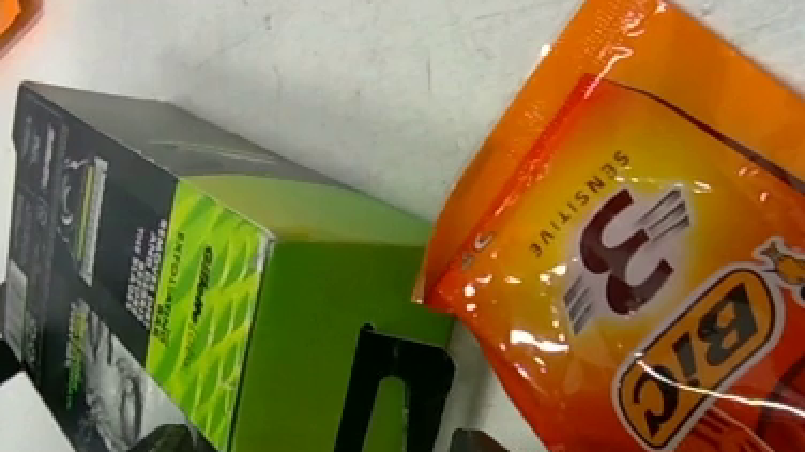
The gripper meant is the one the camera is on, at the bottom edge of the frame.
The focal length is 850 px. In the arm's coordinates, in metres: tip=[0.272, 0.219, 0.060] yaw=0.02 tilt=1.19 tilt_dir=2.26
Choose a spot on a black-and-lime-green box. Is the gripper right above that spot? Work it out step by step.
Black-and-lime-green box: pixel (200, 281)
Going straight down, the gripper lands at: (524, 408)
Offset right in the picture: about -0.042 m
Offset up in the picture: about 0.026 m
Picture right, in the arm's axes = (cos(yaw), sin(yaw)) = (cos(0.02), sin(0.02)) = (1.000, 0.020)
Picture up, in the arm's axes = (-sin(yaw), cos(yaw)) = (-0.020, 1.000)
Move = offset right * picture right + offset up * picture up = -0.042 * (1.000, 0.020) + 0.026 * (-0.020, 1.000) = (-0.043, 0.025) m
Target = tip + move = (0.272, 0.219) + (-0.043, 0.025) = (0.229, 0.244) m
Length of the move = sqrt((-0.043)^2 + 0.025^2) = 0.050 m
Lined up (within 0.02 m)? 0.050 >= 0.02, so no
